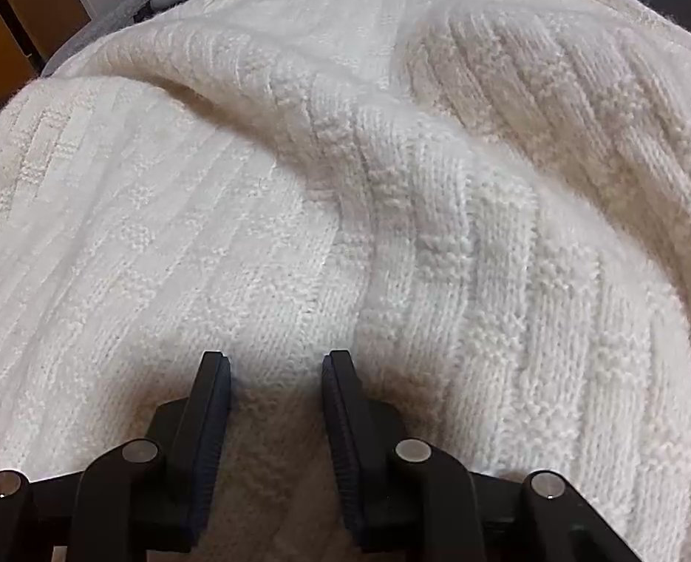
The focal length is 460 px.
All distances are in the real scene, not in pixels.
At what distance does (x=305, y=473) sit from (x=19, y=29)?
1.454 metres

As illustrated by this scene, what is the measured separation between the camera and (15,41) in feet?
3.037

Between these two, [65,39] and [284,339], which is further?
[65,39]

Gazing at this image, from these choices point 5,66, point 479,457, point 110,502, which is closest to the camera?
point 110,502

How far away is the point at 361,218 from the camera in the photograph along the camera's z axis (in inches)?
5.31

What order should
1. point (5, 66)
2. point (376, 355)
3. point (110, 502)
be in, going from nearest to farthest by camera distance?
point (110, 502), point (376, 355), point (5, 66)

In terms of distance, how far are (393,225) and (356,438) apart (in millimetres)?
65

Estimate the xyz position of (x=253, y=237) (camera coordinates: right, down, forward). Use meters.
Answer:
(-0.029, -0.014, 0.140)

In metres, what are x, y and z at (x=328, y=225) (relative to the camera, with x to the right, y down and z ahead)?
(-0.005, -0.017, 0.139)

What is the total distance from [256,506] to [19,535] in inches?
2.29

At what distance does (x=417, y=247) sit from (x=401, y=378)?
0.036 metres

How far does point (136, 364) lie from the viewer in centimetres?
12.0

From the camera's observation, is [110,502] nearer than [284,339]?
Yes

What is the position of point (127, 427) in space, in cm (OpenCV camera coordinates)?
(-5.8, 4.1, 11.1)

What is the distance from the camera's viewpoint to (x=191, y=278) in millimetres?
133

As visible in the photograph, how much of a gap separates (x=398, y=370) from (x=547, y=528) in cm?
5.6

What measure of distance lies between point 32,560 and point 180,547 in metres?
0.025

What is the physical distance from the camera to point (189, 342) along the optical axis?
12.1cm

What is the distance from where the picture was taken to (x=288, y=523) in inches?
3.75

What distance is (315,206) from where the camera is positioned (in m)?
0.143

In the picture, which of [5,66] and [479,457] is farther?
[5,66]

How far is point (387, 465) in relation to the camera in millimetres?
77

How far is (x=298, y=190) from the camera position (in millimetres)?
148
